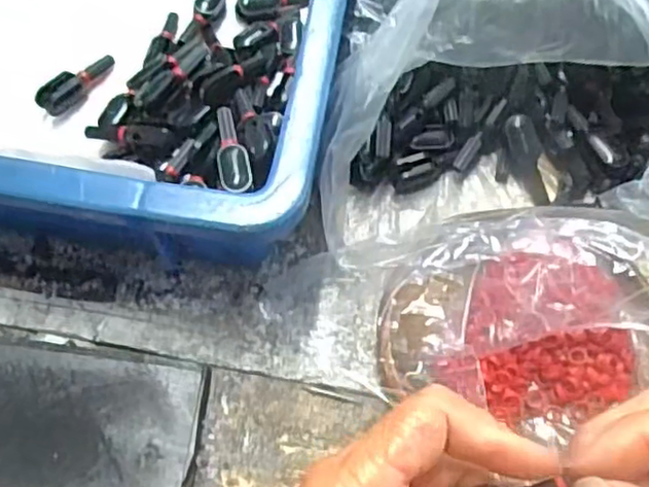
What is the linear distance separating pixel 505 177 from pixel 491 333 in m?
0.09

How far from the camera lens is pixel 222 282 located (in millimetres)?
307

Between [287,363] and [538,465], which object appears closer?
[538,465]

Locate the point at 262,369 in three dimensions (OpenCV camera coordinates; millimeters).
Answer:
(-25, 52, 289)

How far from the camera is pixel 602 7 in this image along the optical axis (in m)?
0.28

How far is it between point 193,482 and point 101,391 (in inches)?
1.98

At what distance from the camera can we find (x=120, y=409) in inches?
10.68

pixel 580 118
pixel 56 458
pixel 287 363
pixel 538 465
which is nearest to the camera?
pixel 538 465

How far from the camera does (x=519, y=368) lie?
275 mm

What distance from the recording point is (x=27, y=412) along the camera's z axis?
0.27 metres

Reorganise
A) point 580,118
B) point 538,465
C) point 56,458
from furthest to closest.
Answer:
1. point 580,118
2. point 56,458
3. point 538,465

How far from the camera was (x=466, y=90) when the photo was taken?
1.067 feet

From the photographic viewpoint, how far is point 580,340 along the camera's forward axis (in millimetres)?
277

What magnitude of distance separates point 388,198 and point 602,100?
0.11 meters

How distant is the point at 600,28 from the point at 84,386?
250 mm

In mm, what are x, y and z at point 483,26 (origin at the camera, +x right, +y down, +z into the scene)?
(66, -90, 288)

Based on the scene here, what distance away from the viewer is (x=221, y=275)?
0.31 m

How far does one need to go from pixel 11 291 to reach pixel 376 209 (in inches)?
6.50

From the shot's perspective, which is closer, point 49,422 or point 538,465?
point 538,465

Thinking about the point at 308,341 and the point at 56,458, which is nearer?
the point at 56,458

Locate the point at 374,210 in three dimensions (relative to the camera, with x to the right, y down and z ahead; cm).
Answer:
(2.3, -1.5, 32.2)

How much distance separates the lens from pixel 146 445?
0.870ft

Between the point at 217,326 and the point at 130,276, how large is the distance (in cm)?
4.6
